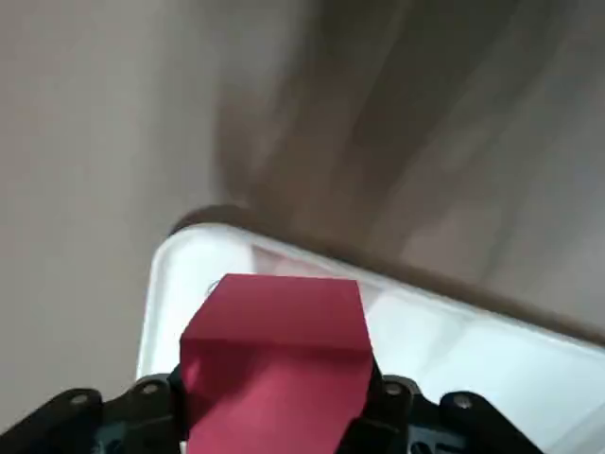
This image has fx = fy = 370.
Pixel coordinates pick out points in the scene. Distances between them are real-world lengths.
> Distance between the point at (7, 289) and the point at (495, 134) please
The Euclidean distance from the point at (7, 289) to the point at (495, 134) measures 28.4 cm.
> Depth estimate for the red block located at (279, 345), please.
The photo places the red block located at (279, 345) at a depth of 11.2 cm.
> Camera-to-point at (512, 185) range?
The point at (512, 185) lies at roughly 16.8 cm from the camera.
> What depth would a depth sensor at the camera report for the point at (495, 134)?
Looking through the camera, the point at (495, 134) is about 15.8 cm away.
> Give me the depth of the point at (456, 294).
The range from the camera to the point at (456, 294) is 20.1 cm.
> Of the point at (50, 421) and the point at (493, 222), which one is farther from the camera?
Depth comparison of the point at (493, 222) and the point at (50, 421): the farther is the point at (493, 222).
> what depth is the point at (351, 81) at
The estimated depth of the point at (351, 81) from the camera is 15.2 cm.
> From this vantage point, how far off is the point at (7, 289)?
Seen from the camera, the point at (7, 289) lies at a depth of 22.3 cm.
